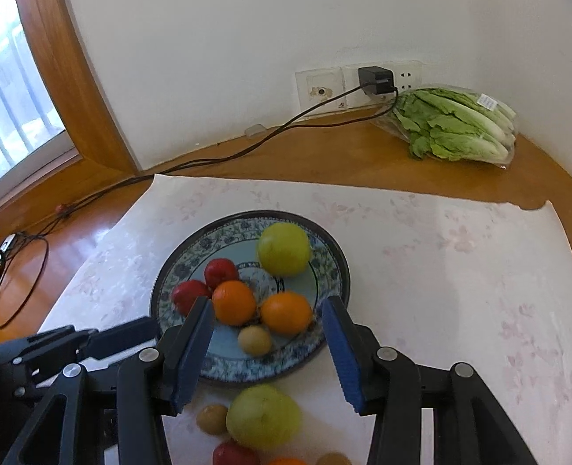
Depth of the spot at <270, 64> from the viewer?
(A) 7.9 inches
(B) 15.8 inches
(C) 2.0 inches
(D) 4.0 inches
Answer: (B) 15.8 inches
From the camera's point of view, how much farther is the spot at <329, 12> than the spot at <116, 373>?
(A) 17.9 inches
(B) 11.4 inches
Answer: (B) 11.4 inches
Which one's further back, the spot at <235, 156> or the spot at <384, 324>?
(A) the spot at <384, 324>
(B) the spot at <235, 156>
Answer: (B) the spot at <235, 156>
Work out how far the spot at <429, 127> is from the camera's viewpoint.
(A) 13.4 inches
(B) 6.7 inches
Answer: (A) 13.4 inches
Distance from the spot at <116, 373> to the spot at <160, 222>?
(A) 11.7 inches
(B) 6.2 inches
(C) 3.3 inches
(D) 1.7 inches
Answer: (A) 11.7 inches
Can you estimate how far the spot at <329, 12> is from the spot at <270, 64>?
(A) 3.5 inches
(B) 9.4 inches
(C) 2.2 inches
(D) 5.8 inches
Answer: (D) 5.8 inches
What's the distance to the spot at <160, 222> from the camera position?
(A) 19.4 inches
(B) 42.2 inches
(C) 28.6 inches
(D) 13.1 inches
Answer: (D) 13.1 inches
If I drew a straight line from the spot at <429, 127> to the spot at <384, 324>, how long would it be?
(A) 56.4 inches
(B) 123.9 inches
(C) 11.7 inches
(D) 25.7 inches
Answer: (C) 11.7 inches
